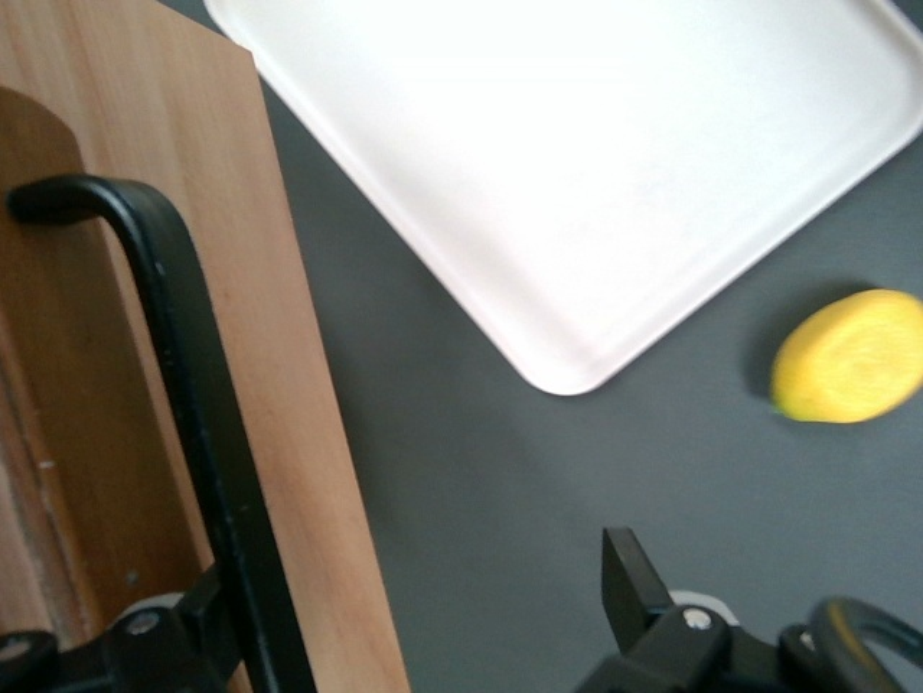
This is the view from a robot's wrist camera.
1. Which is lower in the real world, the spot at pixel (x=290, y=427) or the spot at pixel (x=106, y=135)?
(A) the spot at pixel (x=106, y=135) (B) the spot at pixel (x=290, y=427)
(B)
